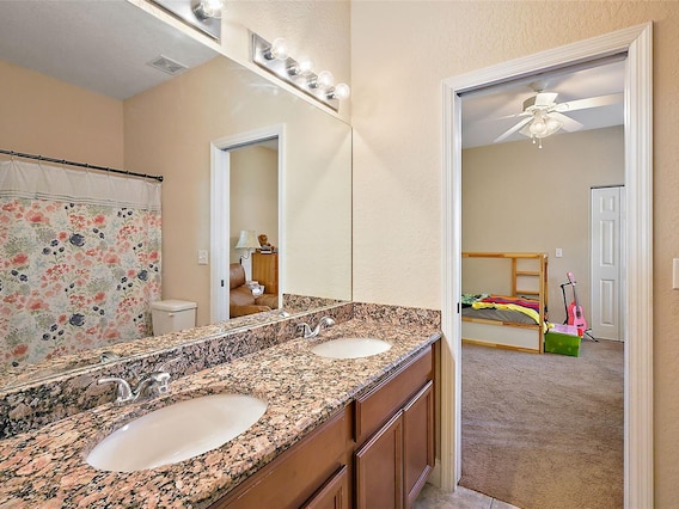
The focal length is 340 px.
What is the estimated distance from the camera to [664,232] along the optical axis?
4.06ft

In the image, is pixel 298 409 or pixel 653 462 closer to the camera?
pixel 298 409

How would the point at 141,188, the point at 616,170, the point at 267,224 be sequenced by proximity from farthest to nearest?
the point at 616,170 → the point at 267,224 → the point at 141,188

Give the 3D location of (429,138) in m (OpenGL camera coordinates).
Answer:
(0.47, 0.60, -1.74)

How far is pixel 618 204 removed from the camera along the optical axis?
4.15 metres

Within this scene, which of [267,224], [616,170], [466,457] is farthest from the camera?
[616,170]

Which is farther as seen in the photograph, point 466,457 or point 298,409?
point 466,457

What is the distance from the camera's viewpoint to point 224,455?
697mm

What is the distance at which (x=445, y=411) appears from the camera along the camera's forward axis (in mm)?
1722

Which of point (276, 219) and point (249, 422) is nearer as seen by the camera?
point (249, 422)

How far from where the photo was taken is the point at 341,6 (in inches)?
77.9

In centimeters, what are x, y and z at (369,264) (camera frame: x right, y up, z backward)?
(18, -6, -196)

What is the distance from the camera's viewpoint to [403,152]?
1.82 m

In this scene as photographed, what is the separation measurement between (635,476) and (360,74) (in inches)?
90.7

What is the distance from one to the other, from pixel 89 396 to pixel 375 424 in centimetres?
85

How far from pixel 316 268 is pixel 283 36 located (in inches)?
46.0

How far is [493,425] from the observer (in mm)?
2261

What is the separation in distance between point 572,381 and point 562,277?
6.61 ft

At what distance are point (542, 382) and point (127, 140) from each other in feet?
11.2

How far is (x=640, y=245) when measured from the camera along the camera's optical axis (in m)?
1.27

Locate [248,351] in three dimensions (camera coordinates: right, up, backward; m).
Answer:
(-0.36, -0.39, -1.37)

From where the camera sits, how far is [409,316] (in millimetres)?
1809

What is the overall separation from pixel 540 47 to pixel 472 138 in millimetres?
3396
